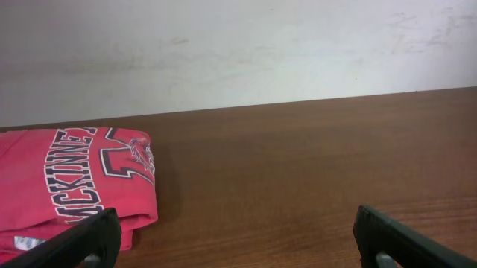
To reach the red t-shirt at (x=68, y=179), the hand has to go left.
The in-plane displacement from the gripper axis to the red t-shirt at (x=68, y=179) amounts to 19 centimeters to the left and 9 centimeters down.
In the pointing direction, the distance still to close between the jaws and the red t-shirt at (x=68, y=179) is 15 centimeters.
